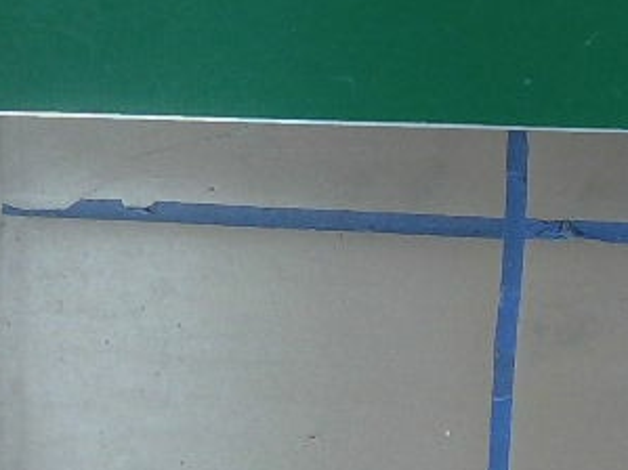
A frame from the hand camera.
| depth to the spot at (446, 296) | 465 mm |
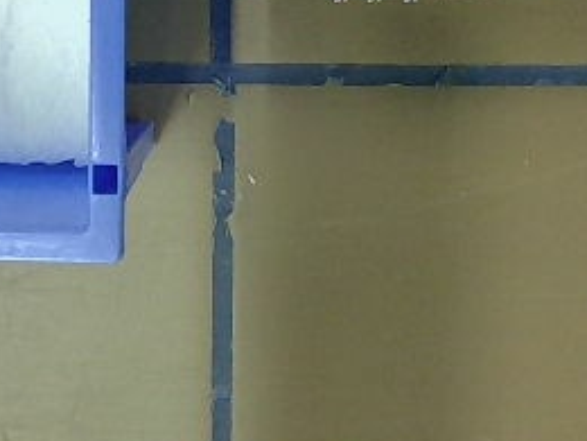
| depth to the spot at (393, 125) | 502 mm |
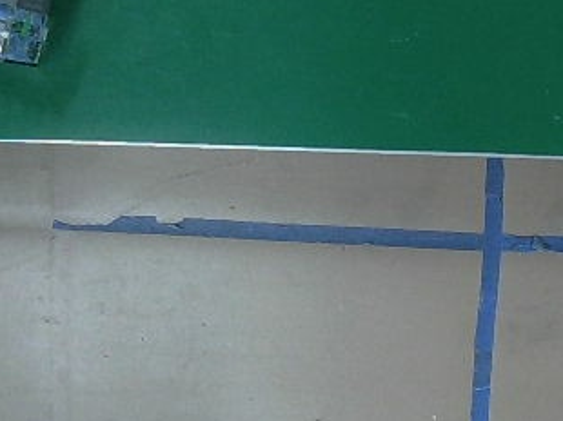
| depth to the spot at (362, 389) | 474 mm |
